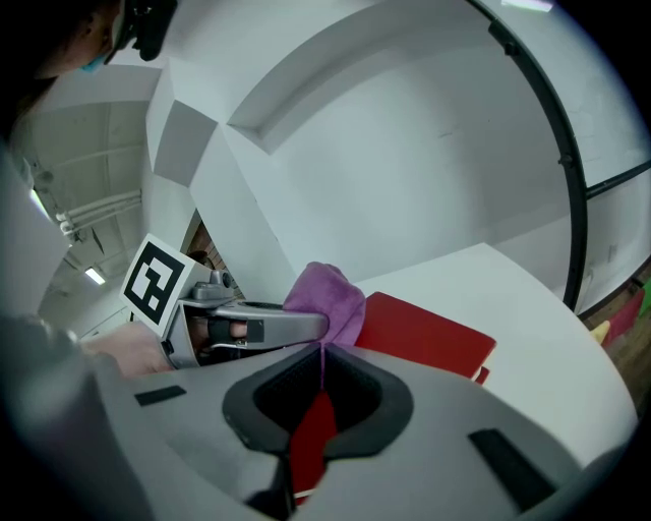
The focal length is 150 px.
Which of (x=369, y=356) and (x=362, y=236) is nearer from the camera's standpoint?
(x=369, y=356)

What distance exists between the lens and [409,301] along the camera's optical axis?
0.804ft

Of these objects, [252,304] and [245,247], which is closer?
[252,304]

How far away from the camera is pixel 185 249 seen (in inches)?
42.68

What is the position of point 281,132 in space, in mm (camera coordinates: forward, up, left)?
(482, 512, 177)

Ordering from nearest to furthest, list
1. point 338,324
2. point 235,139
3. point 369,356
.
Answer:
point 369,356 < point 338,324 < point 235,139

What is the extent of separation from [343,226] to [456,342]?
49.9 centimetres

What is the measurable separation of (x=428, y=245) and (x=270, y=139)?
72.8cm

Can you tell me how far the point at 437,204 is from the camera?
15.63 inches

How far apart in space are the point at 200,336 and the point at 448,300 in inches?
12.12

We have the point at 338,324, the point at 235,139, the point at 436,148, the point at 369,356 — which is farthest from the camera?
the point at 235,139

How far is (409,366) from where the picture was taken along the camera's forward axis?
0.222ft

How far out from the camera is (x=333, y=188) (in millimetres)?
507

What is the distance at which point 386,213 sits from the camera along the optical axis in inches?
18.65

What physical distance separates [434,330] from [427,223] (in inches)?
17.10

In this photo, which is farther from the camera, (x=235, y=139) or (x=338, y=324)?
(x=235, y=139)

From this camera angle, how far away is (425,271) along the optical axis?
0.963 feet

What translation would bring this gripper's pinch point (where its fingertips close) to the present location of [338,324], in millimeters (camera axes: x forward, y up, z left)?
(46, -10, -19)

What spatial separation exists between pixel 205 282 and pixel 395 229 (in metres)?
0.51

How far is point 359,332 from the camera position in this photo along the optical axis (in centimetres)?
15.3

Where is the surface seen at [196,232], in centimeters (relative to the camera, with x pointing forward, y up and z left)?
(96.3, 23.7, 99.5)

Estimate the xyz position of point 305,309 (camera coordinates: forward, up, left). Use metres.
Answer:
(0.149, -0.047, 0.021)

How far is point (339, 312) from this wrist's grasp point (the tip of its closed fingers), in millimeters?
53

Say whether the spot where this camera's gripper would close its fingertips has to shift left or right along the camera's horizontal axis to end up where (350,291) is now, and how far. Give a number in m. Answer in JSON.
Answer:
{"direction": "right", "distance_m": 0.033}

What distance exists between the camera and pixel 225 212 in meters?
0.52

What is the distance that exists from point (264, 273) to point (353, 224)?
37.0 cm

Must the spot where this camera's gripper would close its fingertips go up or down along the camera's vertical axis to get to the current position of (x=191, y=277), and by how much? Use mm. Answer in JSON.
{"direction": "up", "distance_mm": 41}
